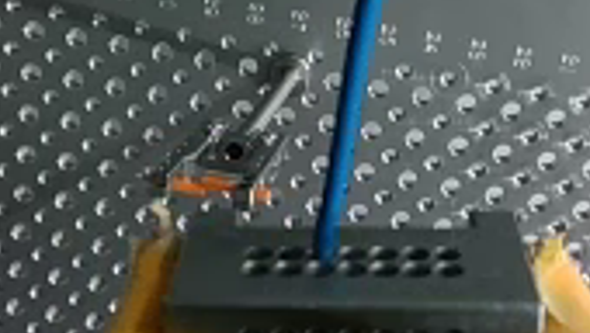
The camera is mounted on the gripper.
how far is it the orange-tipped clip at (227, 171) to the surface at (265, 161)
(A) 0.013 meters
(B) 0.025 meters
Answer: A
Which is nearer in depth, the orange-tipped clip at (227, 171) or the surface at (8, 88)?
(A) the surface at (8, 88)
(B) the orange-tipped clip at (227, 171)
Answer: B
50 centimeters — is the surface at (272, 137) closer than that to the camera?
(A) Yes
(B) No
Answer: A
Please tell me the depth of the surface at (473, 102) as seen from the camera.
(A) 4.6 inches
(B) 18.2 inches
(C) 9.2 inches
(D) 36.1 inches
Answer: B
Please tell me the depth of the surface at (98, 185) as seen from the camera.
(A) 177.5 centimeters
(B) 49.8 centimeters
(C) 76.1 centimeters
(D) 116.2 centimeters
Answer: B
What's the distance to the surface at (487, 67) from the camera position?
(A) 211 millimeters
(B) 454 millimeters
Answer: B
